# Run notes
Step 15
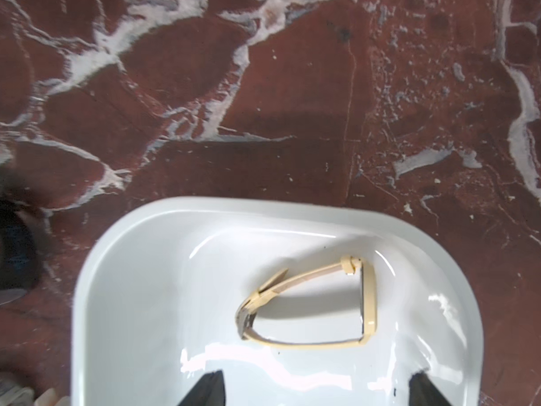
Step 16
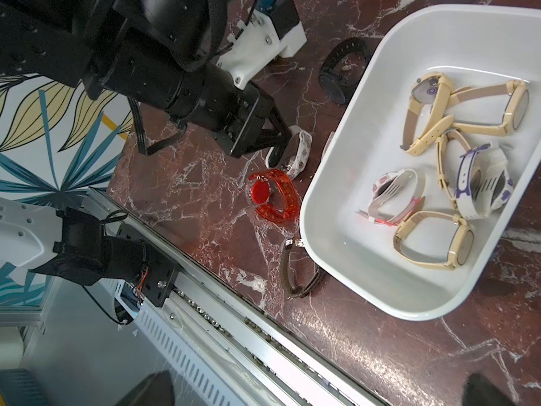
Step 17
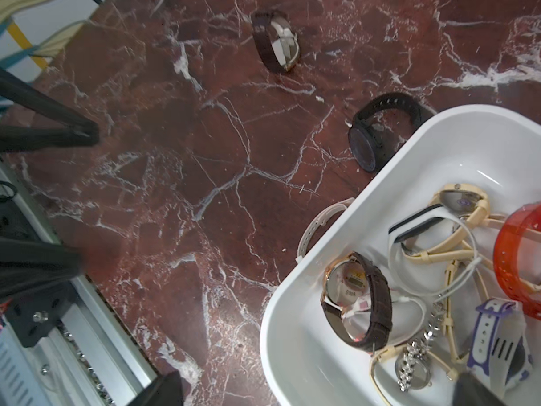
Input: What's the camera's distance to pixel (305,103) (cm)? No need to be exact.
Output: Depth: 34 centimeters.
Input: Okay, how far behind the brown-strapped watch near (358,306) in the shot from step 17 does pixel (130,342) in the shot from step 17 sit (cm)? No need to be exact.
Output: It's 10 centimeters deeper.
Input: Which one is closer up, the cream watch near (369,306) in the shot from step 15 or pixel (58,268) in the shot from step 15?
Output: The cream watch near (369,306) in the shot from step 15 is the nearer one.
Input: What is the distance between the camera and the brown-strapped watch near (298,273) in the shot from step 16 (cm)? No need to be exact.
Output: I'd estimate 36 centimeters.
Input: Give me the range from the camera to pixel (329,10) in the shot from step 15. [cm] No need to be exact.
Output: I'd say 17 centimeters.
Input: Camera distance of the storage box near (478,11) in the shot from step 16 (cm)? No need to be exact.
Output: The depth is 23 centimeters.
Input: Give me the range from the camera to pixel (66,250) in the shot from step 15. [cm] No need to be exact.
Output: It's 21 centimeters away.
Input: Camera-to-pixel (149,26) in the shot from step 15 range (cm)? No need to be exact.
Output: It's roughly 19 centimeters from the lens.
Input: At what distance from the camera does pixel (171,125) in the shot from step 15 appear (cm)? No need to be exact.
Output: I'd say 19 centimeters.
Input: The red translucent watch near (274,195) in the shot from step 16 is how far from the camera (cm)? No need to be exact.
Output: About 38 centimeters from the camera.
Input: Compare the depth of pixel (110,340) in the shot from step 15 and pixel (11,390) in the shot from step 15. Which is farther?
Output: I'd go with pixel (11,390) in the shot from step 15.
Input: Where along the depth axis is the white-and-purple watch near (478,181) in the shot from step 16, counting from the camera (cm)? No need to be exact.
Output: The white-and-purple watch near (478,181) in the shot from step 16 sits about 23 centimeters away.
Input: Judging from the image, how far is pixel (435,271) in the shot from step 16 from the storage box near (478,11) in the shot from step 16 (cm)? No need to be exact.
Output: Around 21 centimeters, point to point.
